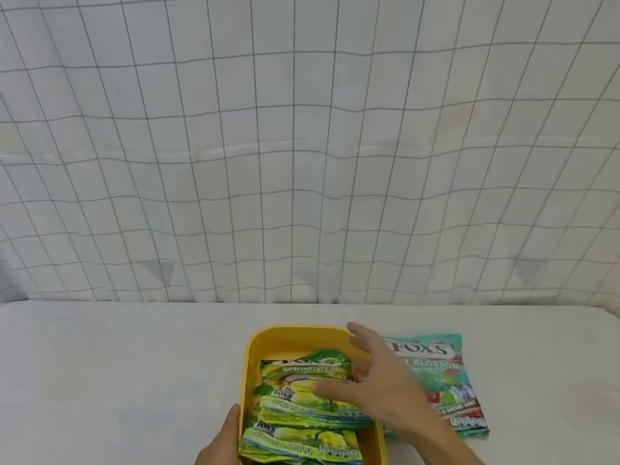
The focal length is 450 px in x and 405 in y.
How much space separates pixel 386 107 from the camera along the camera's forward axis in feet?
1.784

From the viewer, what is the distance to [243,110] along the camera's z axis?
54.9 cm

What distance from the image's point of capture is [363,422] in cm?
51.3

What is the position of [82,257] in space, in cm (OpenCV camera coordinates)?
(-36.0, 4.3, 66.6)

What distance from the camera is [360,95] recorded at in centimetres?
53.6

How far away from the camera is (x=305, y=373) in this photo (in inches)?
22.78

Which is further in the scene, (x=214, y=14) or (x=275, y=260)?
(x=275, y=260)

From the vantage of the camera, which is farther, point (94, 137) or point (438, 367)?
point (438, 367)

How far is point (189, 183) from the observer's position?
1.931 feet

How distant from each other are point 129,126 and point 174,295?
1.074 feet

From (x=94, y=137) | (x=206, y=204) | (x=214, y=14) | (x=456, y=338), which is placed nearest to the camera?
(x=214, y=14)

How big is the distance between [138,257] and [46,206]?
0.156m

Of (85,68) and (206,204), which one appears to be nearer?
(85,68)

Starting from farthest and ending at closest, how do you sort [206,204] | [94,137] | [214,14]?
[206,204], [94,137], [214,14]

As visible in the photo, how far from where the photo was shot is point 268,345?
62.6 centimetres

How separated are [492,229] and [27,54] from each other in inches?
25.51

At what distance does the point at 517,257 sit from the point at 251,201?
412 millimetres

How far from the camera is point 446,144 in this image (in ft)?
1.921

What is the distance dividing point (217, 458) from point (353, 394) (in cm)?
15.5

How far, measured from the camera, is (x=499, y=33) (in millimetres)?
526

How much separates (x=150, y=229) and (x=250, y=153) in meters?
0.201

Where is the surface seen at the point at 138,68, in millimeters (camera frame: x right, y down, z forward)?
(-191, -201, 490)

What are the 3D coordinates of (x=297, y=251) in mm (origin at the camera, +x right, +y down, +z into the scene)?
(-21, 34, 697)
